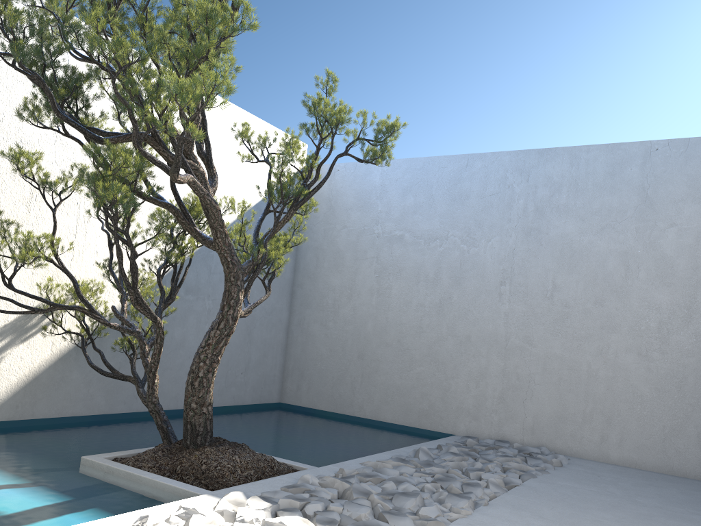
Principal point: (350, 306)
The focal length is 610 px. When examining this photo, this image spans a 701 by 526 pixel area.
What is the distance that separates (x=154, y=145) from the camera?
334cm

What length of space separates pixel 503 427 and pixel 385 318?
1618mm

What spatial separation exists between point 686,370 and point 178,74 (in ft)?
14.3

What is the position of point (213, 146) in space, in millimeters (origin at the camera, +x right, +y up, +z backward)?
(-1313, 1530, -5792)

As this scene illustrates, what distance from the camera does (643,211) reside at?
5.13 m

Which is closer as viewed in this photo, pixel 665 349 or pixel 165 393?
pixel 665 349

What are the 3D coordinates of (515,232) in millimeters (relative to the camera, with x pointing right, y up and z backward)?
(1546, 699, -5686)

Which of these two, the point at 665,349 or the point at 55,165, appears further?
the point at 665,349

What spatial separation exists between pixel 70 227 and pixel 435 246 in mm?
3337

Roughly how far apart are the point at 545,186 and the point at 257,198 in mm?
2889

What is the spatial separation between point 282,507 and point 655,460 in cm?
346

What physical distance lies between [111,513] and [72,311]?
240 cm

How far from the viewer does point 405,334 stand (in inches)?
243

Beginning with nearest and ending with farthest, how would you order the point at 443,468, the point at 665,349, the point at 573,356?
the point at 443,468
the point at 665,349
the point at 573,356

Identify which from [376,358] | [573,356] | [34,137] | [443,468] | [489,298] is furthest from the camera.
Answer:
[376,358]

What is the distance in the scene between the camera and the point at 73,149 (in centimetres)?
458

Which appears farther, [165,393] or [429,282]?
[429,282]

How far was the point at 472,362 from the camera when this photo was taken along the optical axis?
578cm

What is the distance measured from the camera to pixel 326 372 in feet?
21.8

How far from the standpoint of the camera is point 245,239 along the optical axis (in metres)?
4.42

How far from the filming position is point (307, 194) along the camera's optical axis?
3817mm

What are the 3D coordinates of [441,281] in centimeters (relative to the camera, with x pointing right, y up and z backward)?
(90, 26, -603)

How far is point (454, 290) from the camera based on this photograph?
234 inches
